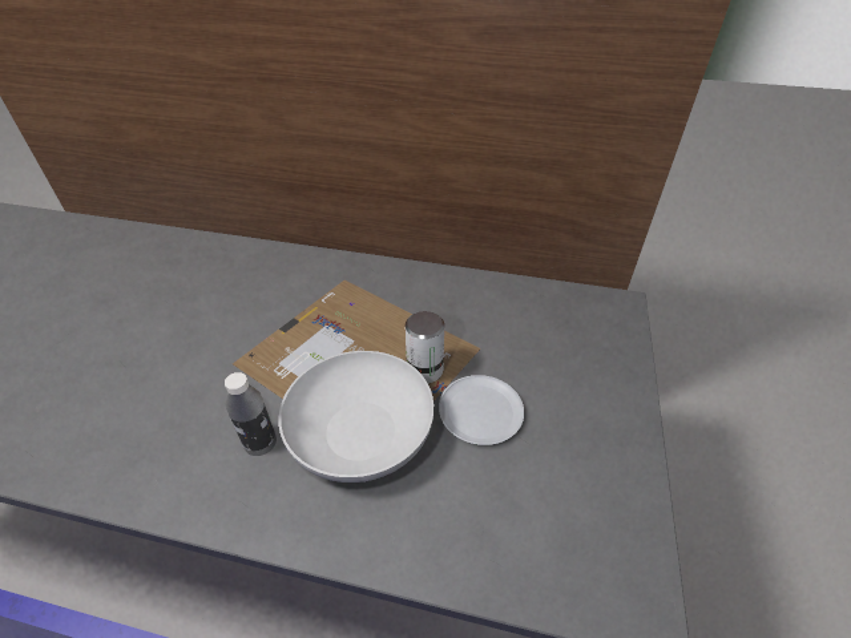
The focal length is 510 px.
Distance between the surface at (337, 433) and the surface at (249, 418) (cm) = 15 cm
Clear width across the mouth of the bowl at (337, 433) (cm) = 23 cm
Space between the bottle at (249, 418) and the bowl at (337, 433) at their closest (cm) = 2 cm
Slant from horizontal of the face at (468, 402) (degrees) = 0 degrees
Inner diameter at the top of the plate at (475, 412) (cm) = 14 cm
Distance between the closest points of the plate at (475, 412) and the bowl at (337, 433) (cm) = 3 cm
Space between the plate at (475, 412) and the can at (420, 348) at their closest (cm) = 3 cm
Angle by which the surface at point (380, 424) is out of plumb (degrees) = 90 degrees
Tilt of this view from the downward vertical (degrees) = 46 degrees
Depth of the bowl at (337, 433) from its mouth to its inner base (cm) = 6 cm
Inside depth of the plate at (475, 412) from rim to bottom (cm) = 1 cm
